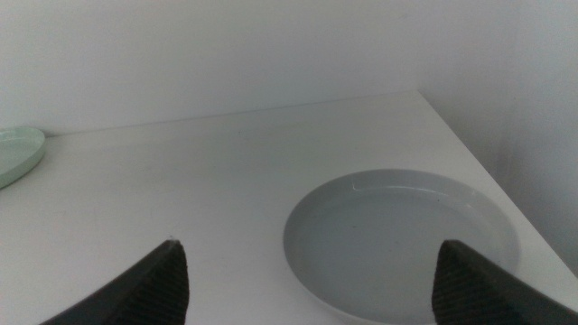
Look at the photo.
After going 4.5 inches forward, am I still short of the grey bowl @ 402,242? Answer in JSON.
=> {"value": true}
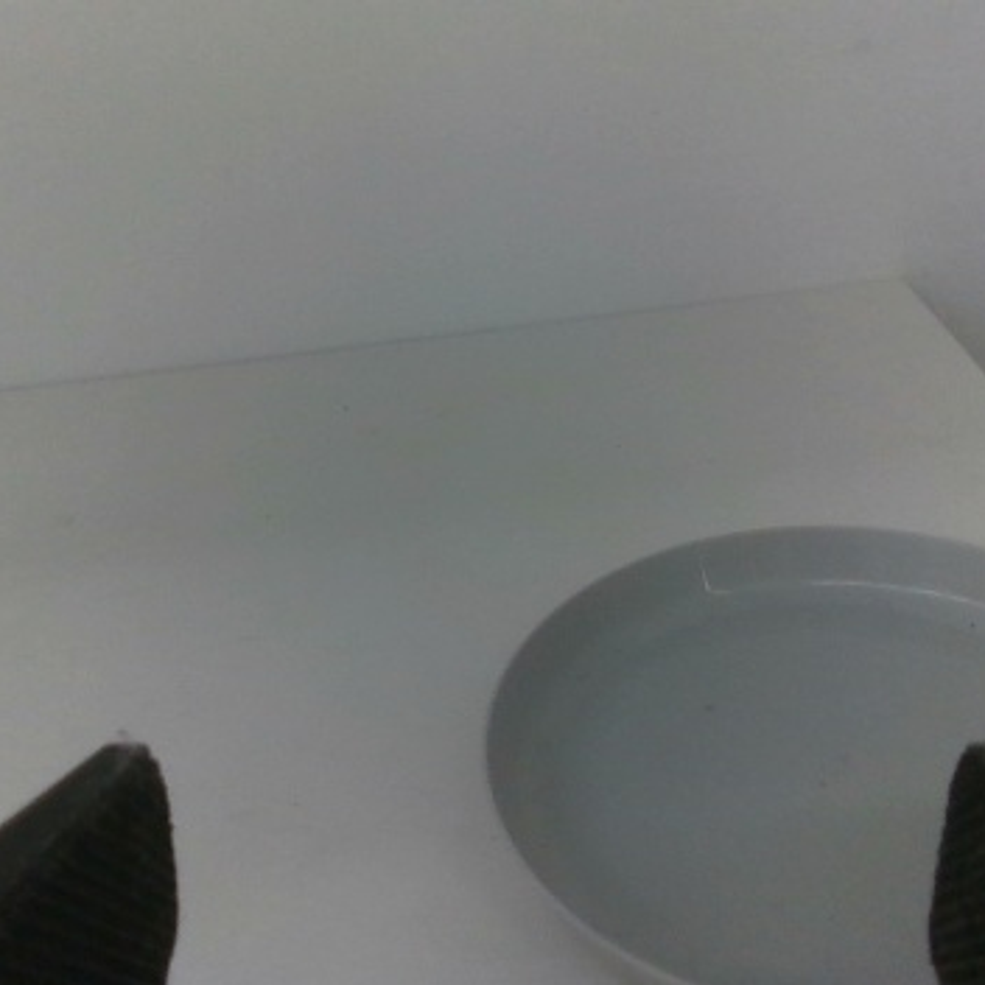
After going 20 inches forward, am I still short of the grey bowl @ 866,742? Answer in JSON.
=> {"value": false}
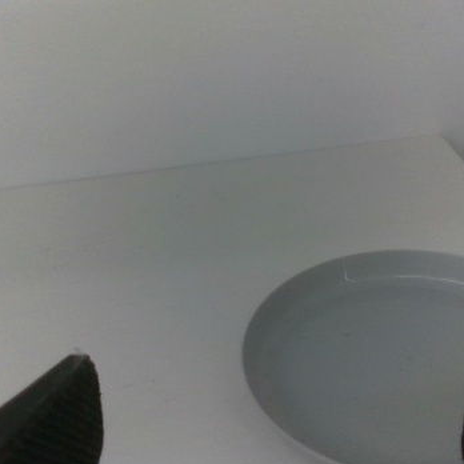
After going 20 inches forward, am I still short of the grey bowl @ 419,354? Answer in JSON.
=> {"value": false}
